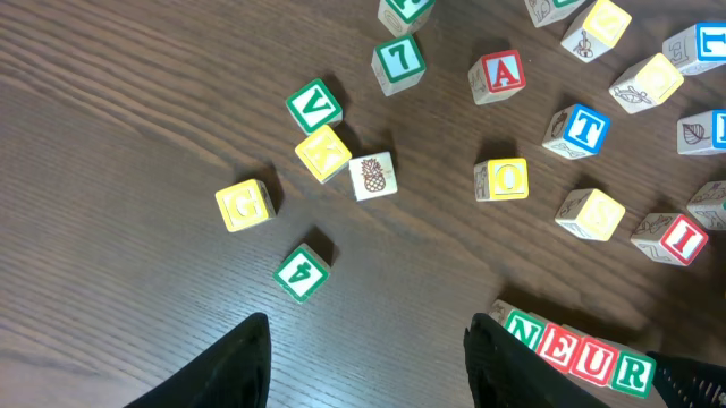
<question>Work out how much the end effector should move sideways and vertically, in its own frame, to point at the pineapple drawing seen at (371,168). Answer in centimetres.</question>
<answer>Go 0.5 centimetres right and 2.1 centimetres down.</answer>
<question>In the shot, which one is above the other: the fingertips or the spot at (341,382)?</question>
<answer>The fingertips appear above the spot at (341,382) in the shot.</answer>
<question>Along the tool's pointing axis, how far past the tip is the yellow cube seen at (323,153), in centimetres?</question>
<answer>I'd say 18.1 centimetres.</answer>
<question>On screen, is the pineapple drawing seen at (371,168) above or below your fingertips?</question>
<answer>The pineapple drawing seen at (371,168) appears above the fingertips in the shot.</answer>
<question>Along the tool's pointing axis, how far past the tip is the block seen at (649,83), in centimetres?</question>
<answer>I'd say 22.1 centimetres.</answer>
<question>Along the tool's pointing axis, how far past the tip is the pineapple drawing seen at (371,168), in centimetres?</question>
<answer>I'd say 17.7 centimetres.</answer>
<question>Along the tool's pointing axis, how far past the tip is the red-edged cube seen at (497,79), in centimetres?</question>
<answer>I'd say 21.4 centimetres.</answer>
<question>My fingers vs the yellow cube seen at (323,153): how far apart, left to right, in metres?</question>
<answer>0.029 metres left, roughly.</answer>
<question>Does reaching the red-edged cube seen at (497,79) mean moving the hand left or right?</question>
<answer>Right, I think.</answer>
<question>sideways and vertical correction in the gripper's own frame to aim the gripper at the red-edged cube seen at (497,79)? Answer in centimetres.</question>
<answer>Move the gripper 9.8 centimetres right and 3.6 centimetres up.</answer>
